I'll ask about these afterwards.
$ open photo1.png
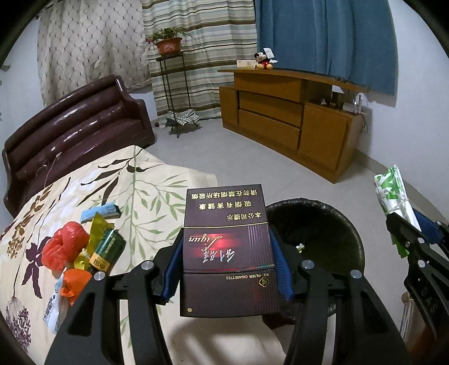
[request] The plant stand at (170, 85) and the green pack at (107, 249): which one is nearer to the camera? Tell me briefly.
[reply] Closer: the green pack
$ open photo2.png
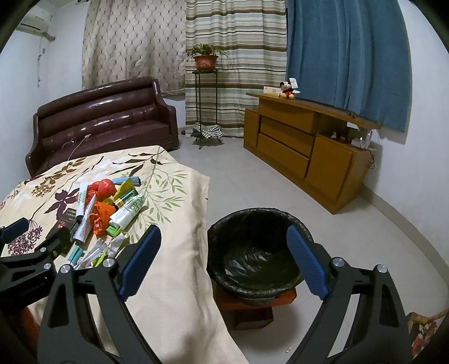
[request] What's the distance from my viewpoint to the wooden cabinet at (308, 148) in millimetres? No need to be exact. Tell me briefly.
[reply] Somewhere near 1175 mm.
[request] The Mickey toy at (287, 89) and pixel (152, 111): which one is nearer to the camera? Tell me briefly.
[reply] Looks like the Mickey toy at (287, 89).
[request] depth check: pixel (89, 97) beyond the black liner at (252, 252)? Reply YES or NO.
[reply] YES
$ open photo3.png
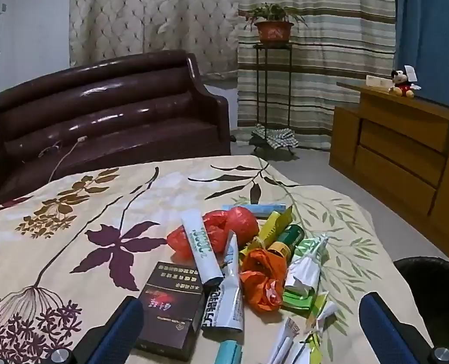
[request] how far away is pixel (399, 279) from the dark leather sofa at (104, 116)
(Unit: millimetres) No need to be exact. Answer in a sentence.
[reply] It's about 2192 mm.
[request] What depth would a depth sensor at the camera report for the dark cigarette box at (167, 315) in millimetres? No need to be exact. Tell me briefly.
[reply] Around 189 mm.
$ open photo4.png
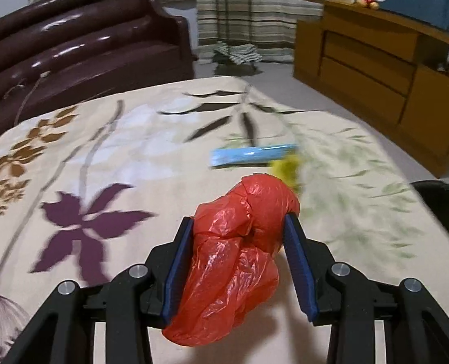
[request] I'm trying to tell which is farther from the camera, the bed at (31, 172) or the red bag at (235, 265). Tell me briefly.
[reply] Probably the bed.
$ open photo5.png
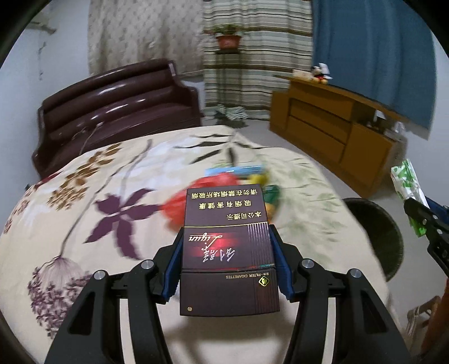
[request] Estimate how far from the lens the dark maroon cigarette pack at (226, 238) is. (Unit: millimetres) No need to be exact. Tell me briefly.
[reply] Maybe 100 mm.
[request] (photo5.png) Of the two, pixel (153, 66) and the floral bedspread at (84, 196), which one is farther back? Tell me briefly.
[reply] pixel (153, 66)
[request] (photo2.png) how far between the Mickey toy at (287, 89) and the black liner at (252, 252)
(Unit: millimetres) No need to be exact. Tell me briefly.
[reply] Just about 1482 mm.
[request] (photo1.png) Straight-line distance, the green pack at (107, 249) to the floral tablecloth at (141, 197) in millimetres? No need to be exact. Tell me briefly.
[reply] About 100 mm apart.
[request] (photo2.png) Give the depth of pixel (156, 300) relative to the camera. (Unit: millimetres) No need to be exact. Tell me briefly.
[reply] 151 mm from the camera.
